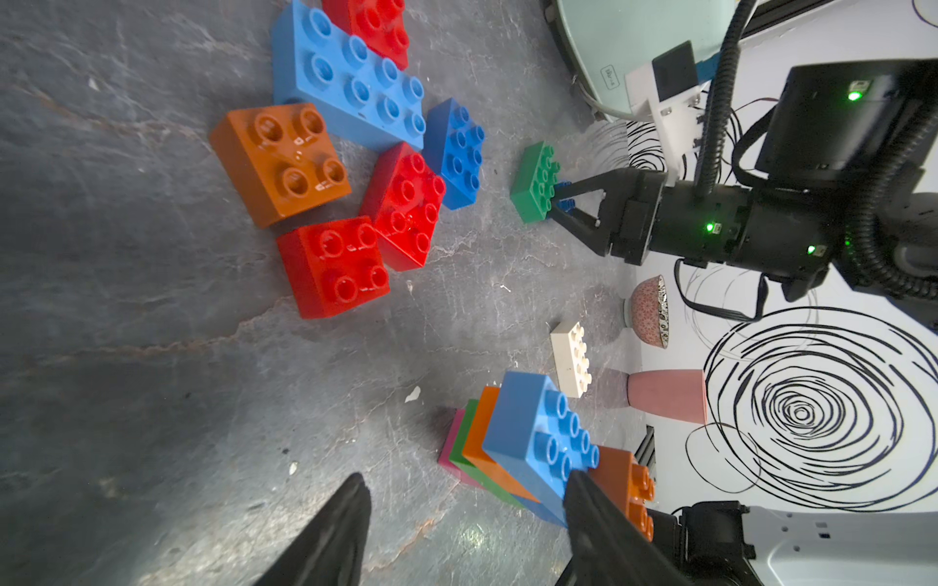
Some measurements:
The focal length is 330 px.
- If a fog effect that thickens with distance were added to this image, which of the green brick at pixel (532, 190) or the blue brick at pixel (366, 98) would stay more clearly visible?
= the blue brick
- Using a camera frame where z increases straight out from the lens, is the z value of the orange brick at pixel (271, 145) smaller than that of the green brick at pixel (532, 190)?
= yes
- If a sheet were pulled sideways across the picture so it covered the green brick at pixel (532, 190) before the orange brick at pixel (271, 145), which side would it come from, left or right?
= right
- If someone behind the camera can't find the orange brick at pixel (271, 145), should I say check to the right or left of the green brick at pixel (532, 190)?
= left
